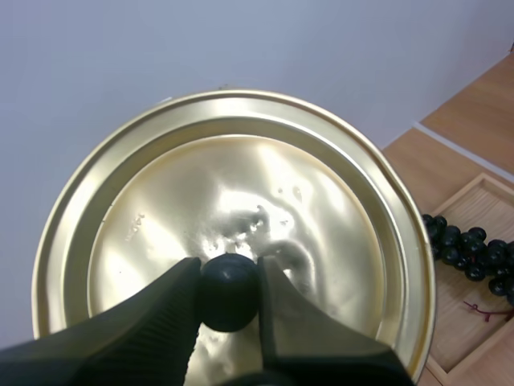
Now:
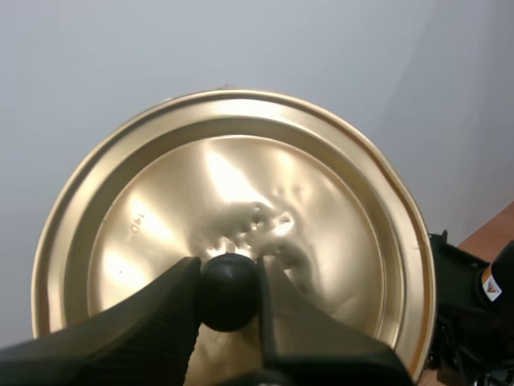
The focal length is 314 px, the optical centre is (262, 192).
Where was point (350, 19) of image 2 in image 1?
out of view
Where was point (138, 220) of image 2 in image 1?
moved
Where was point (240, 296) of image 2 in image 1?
moved
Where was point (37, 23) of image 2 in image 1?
out of view
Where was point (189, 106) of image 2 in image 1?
moved
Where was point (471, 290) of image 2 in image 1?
out of view
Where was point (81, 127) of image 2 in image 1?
out of view
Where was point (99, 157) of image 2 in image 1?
moved
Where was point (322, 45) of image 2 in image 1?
out of view
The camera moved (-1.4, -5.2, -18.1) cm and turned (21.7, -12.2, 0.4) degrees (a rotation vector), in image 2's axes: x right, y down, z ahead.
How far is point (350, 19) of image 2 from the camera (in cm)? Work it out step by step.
Match in image 1: out of view, so can't triangulate
Depth by eye ≈ 43.6 cm
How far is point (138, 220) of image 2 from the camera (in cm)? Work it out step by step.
Match in image 1: it moved, so can't triangulate
Depth by eye ≈ 14.4 cm
